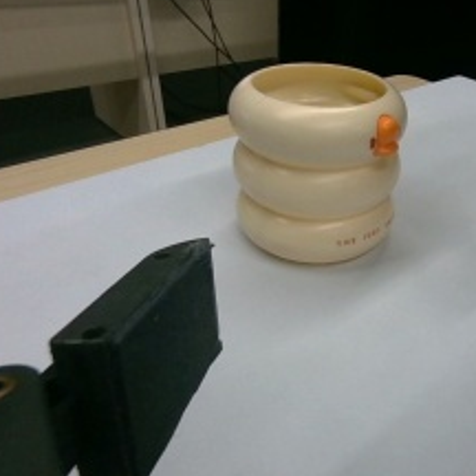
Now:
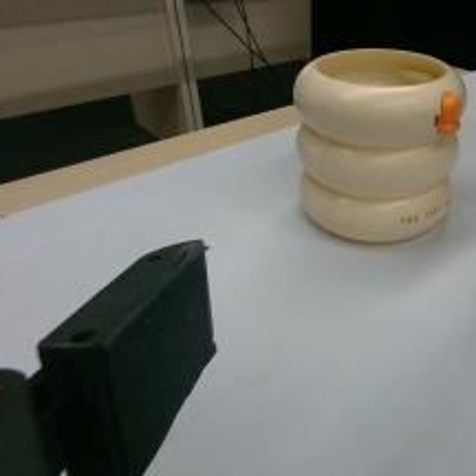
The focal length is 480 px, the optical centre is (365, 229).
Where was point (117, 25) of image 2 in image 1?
[75, 14]
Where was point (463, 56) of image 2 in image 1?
[429, 66]
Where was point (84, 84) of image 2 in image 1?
[38, 75]
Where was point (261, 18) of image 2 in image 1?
[227, 15]
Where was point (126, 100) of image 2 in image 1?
[86, 91]
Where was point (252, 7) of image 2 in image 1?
[218, 3]
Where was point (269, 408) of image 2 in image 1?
[182, 444]
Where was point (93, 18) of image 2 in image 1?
[49, 6]
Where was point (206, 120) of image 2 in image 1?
[168, 115]
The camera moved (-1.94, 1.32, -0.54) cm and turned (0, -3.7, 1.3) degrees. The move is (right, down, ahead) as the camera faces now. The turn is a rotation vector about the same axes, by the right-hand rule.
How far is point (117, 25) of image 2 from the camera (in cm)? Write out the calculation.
Same point in image 1: (75, 14)
Lens distortion: small
Without the rotation = (75, 14) rotated by (0, 3.7, -1.3) degrees = (111, 28)
Parallax in x = 111 - 117 = -6 px, too small to triangulate
Depth: about 148.4 cm
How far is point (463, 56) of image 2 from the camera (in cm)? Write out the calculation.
Same point in image 1: (429, 66)
Lens distortion: small
Without the rotation = (429, 66) rotated by (0, 3.7, -1.3) degrees = (457, 63)
Parallax in y = 63 - 56 = 7 px, too small to triangulate
Depth: about 114.1 cm
